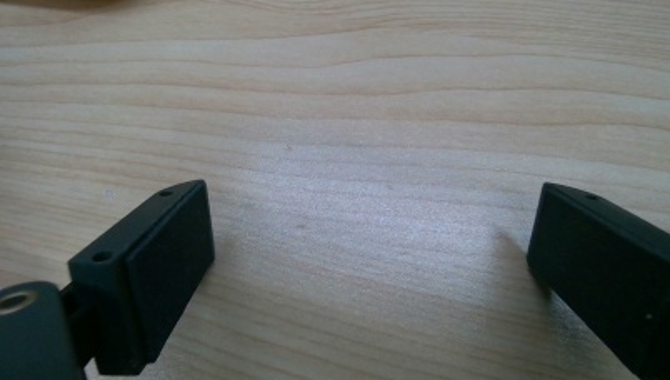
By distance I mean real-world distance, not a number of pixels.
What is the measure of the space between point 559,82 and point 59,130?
0.17 m

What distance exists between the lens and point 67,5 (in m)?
0.14

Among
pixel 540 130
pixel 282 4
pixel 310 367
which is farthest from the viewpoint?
pixel 282 4

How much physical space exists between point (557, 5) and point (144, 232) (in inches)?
6.45

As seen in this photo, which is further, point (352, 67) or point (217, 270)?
point (352, 67)

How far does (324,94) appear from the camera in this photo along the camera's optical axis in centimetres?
12.1

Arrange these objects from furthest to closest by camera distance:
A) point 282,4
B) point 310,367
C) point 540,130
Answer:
point 282,4 → point 540,130 → point 310,367

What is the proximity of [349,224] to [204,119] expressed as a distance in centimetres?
5.9

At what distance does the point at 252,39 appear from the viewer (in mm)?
133

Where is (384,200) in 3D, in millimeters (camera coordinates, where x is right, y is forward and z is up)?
(14, 104, -3)

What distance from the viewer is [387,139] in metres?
0.11

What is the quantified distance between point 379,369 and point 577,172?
0.08 meters

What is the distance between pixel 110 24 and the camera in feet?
0.45

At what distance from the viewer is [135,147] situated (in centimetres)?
11.3

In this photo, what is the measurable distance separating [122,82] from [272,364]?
10.5cm

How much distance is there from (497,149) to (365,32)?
6.4cm

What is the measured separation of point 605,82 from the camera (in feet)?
0.40

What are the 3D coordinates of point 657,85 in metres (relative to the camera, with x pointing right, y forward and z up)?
(0.111, 0.122, 0.036)

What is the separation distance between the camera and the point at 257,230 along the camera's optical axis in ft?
0.33

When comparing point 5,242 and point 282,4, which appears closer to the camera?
point 5,242

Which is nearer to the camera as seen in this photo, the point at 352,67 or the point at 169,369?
the point at 169,369

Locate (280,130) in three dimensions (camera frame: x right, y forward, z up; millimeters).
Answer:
(-17, 115, 19)

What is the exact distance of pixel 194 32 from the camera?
13.5 cm
